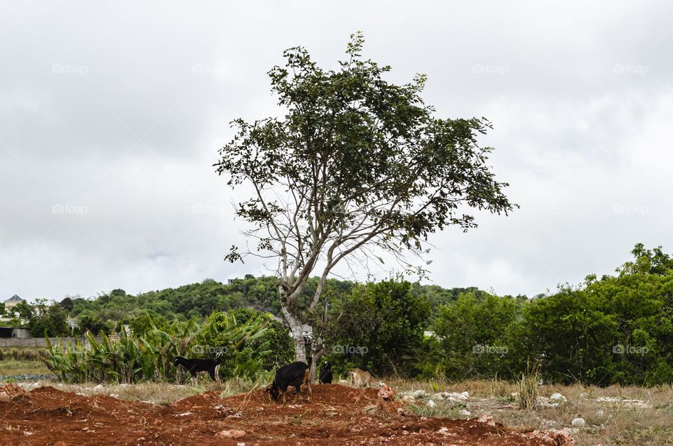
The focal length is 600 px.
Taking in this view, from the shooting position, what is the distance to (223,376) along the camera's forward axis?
12125mm

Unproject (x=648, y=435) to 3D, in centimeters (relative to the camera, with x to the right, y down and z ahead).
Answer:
(323, 221, 627)

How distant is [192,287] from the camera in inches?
1217

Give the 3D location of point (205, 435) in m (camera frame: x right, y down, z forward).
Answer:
(-1.18, 1.90, 5.41)

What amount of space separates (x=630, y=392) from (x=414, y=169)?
5475 mm

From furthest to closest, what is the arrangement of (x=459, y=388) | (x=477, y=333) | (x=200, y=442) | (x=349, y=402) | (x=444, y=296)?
(x=444, y=296), (x=477, y=333), (x=459, y=388), (x=349, y=402), (x=200, y=442)

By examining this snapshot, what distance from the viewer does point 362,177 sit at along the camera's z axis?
11922mm

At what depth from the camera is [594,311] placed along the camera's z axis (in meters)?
14.0

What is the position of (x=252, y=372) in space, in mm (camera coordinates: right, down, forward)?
(-1721, 3050, 12305)

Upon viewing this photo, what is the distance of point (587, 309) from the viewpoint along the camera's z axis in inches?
555

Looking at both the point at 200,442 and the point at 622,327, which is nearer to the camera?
the point at 200,442

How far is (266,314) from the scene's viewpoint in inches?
590

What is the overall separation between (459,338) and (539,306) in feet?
10.9

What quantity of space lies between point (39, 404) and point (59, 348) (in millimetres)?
7266

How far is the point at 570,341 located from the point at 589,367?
676mm

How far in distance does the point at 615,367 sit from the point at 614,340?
71 cm

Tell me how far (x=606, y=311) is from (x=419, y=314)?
15.1 feet

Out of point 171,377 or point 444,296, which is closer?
point 171,377

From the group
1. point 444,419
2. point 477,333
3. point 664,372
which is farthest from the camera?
point 477,333

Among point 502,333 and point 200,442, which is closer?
point 200,442

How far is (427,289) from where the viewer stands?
29016mm

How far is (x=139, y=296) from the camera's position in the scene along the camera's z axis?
4353 cm

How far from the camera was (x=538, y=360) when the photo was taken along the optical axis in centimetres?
1412
